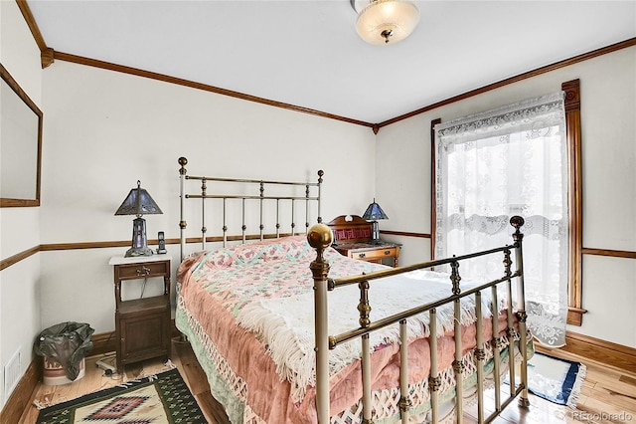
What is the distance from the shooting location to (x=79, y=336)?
7.11 ft

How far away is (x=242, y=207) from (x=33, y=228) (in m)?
1.63

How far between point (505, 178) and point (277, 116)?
7.98 ft

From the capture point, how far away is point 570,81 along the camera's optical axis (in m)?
2.49

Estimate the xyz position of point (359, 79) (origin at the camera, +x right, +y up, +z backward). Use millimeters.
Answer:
(391, 1259, -2844)

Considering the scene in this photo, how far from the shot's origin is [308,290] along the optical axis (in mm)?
1844

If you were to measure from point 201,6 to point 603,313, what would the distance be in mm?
3613

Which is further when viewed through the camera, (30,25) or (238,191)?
(238,191)

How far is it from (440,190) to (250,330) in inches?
109

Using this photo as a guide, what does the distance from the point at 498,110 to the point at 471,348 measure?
7.69 feet

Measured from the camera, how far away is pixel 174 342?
2.71 meters

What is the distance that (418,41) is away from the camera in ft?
7.17

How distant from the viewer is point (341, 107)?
364 centimetres

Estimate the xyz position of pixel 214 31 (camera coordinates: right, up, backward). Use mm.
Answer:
(-723, 1256, -2088)

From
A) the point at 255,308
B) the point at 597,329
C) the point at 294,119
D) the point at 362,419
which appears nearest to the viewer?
the point at 362,419

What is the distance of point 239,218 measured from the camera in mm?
3189

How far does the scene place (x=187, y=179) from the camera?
2859 mm

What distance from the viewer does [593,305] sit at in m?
2.38

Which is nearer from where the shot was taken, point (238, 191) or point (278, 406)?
point (278, 406)

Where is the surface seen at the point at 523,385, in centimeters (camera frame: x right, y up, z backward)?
(124, -104, -180)

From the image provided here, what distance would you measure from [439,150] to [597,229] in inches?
61.9

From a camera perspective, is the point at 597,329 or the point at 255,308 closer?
the point at 255,308

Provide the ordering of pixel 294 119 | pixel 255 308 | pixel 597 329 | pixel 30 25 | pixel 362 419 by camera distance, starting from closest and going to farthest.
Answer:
pixel 362 419 → pixel 255 308 → pixel 30 25 → pixel 597 329 → pixel 294 119
